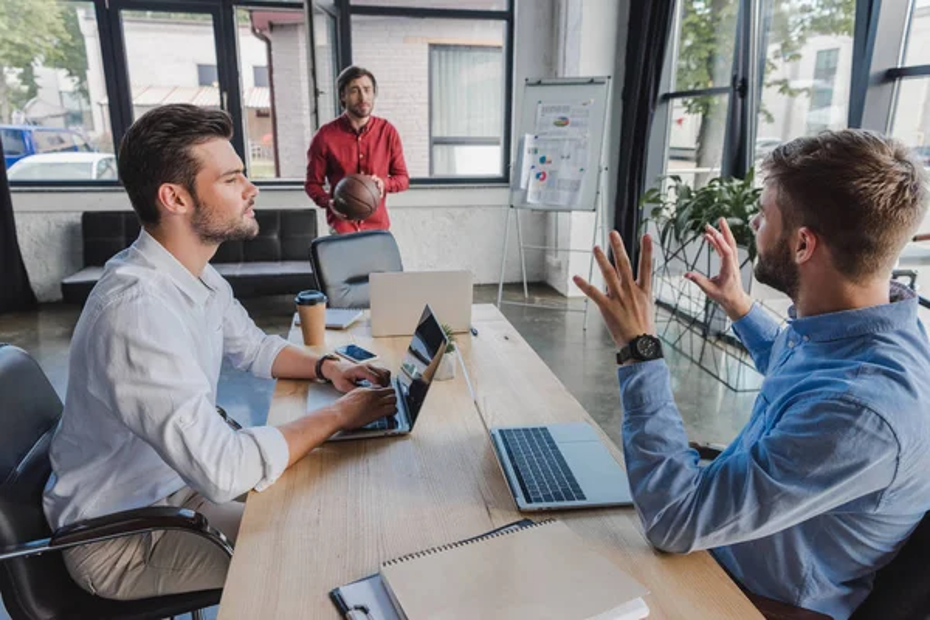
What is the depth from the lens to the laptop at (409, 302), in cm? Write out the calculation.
Edge pixels: (369, 305), (473, 300)
Real span across the line of sight: about 32.1 cm
Span in pixels = sqrt((473 - 369)^2 + (305 - 300)^2) = 104 px
Focal length: about 610 px
Depth = focal length * real span / span in pixels = 610 * 32.1 / 104 = 188.3 cm
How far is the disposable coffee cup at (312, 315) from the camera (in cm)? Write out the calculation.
Edge pixels: (310, 290), (310, 347)
Real span across the line of sight: about 17.2 cm
Span in pixels = 347 - 290 = 57 px
Depth = focal length * real span / span in pixels = 610 * 17.2 / 57 = 184.1 cm
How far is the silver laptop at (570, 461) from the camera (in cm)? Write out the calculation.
Edge pixels: (503, 474), (622, 466)
Real span across the line of sight: about 22.7 cm
Span in pixels = sqrt((622 - 503)^2 + (474 - 466)^2) = 119 px
Depth = focal length * real span / span in pixels = 610 * 22.7 / 119 = 116.4 cm
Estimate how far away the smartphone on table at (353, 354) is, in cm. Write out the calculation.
Edge pixels: (338, 347), (375, 361)
Real span across the line of sight: about 11.1 cm
Span in pixels = sqrt((375 - 338)^2 + (361 - 347)^2) = 40 px
Depth = focal length * real span / span in pixels = 610 * 11.1 / 40 = 169.3 cm
